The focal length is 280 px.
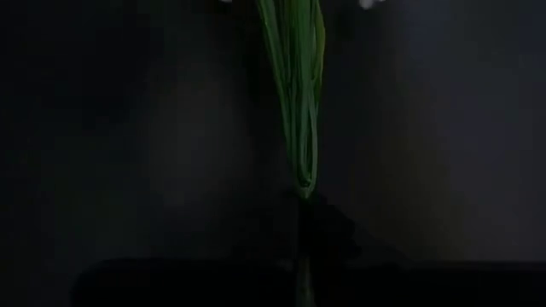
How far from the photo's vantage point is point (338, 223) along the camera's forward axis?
76 millimetres

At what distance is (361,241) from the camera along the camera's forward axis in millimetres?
66
